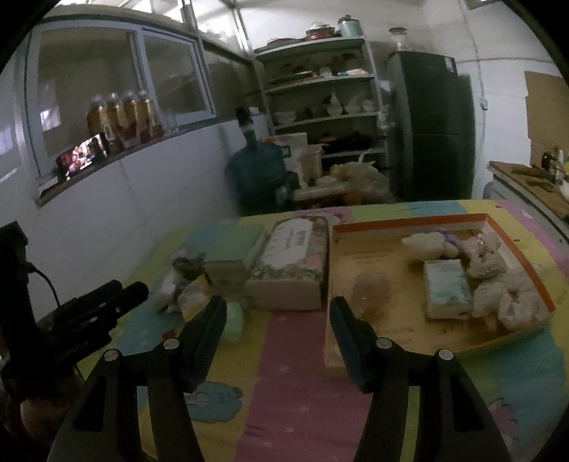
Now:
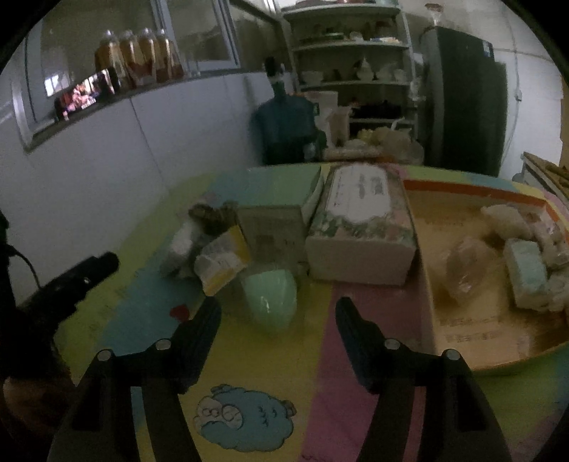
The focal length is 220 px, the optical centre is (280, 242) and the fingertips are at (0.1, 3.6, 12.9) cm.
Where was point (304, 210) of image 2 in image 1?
[246, 261]
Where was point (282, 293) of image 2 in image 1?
[232, 318]
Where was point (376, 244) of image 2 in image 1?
[288, 282]
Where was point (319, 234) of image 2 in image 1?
[252, 278]
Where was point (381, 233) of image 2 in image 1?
[292, 275]
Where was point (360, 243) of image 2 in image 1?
[278, 282]
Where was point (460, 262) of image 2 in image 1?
[359, 289]
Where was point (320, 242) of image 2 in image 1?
[253, 283]
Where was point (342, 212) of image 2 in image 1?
[269, 262]
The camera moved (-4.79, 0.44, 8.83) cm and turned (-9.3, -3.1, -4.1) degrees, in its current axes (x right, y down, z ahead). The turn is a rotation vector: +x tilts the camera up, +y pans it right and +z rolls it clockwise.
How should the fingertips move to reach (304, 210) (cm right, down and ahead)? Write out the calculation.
In image 1: (246, 261)
Lens distortion: small
Without the rotation = (246, 261) rotated by (9.3, 3.1, 4.1) degrees = (258, 223)
Parallax in x = 258 - 304 = -46 px
Pixels from centre = 258 - 280 = -22 px
Depth = (focal length * move right - pixels from centre * move ahead) / parallax = (220 * (-4.79) - (-22) * 8.83) / (-46) = (-1053.8 - (-194.26)) / (-46) = -859.54 / (-46) = 18.7 cm
Right of the camera = (x - centre x) * depth / focal length = (304 - 280) * 18.7 / 220 = 2.0 cm
Down from the camera = (y - centre y) * depth / focal length = (210 - 242) * 18.7 / 220 = -2.7 cm
From the fingertips = (right, down, depth) - fingertips = (2.0, -2.7, 18.7) - (0.1, 3.6, 12.9) = (1.9, -6.3, 5.8) cm
Between the fingers? no
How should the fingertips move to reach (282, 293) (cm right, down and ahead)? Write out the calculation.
In image 1: (232, 318)
Lens distortion: too large to triangulate
Estimated depth ≈ 15.7 cm
Right of the camera = (x - centre x) * depth / focal length = (282 - 280) * 15.7 / 220 = 0.1 cm
Down from the camera = (y - centre y) * depth / focal length = (293 - 242) * 15.7 / 220 = 3.6 cm
From the fingertips = (right, down, depth) - fingertips = (0.1, 3.6, 15.7) - (0.1, 3.6, 12.9) = (0.0, 0.0, 2.8) cm
Between the fingers? no
